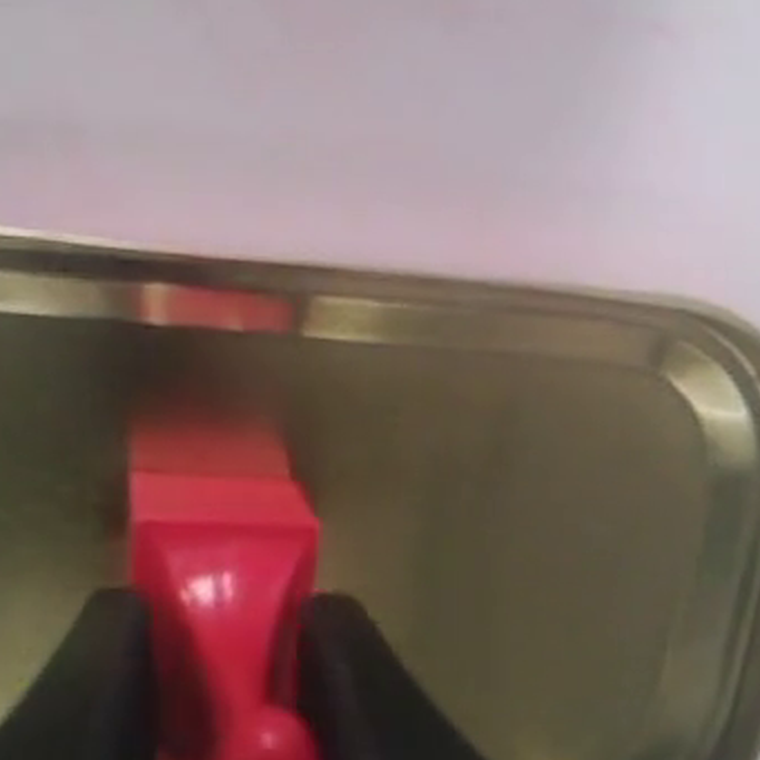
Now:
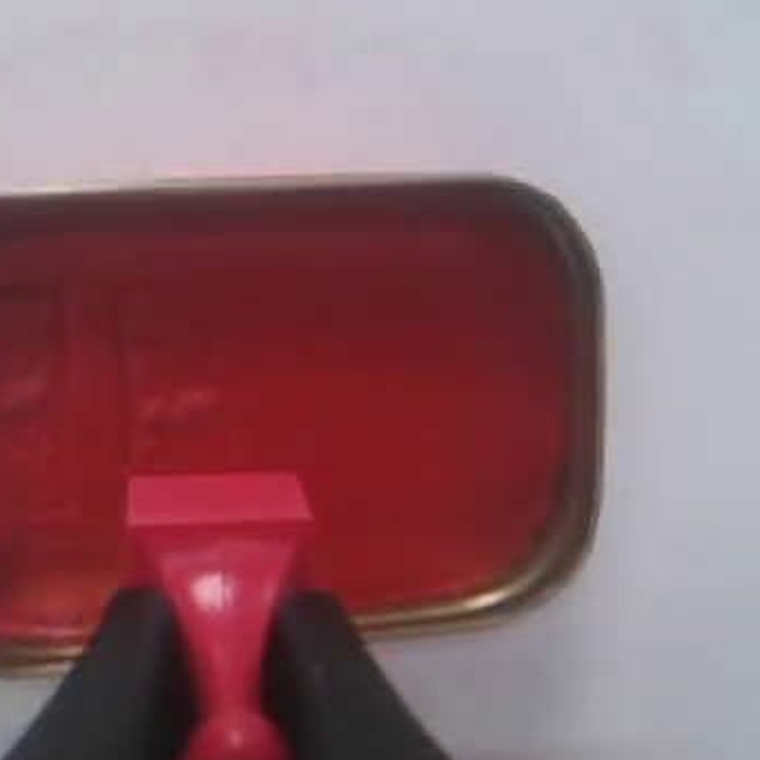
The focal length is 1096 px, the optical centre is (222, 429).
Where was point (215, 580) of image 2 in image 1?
moved
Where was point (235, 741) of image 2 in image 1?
moved
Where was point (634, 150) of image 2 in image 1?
out of view
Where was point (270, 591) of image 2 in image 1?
moved
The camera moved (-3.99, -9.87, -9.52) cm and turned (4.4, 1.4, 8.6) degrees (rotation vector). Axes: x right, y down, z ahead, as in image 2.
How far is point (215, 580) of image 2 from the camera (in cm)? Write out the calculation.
Match in image 1: it moved, so can't triangulate
Estimated depth ~ 10.9 cm
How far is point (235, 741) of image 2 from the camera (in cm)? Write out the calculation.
Match in image 1: it moved, so can't triangulate
Estimated depth ~ 9.4 cm
